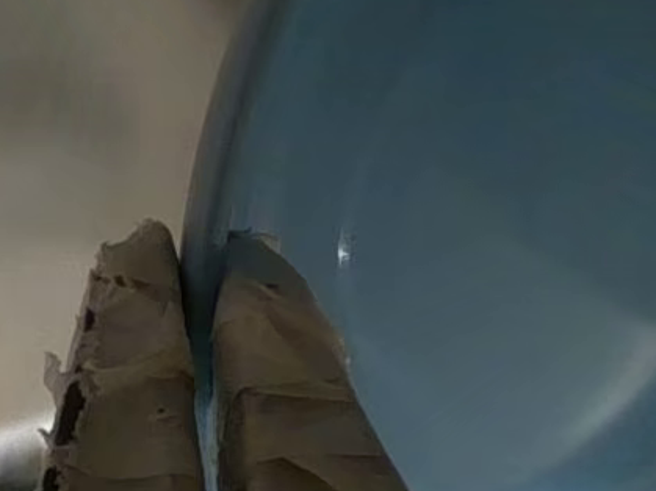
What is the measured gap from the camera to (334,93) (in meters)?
0.16

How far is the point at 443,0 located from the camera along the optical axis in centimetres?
16.8

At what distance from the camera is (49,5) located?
0.581 ft

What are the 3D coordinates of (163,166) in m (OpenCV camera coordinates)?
(-0.034, -0.017, 0.210)

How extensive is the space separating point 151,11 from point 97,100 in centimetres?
2.0

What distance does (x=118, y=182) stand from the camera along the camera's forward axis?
0.684ft

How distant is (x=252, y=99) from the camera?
143mm

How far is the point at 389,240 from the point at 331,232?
0.01 m

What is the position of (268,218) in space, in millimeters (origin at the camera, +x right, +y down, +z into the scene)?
(-10, -4, 159)

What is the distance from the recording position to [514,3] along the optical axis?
17.7 cm

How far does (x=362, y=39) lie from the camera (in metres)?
0.16

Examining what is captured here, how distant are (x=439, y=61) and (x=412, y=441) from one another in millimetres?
69

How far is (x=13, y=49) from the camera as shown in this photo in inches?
7.05

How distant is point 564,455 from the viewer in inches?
8.60

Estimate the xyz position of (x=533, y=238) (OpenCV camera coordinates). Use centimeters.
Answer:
(3.6, -0.1, 19.8)

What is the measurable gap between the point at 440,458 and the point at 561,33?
79 millimetres
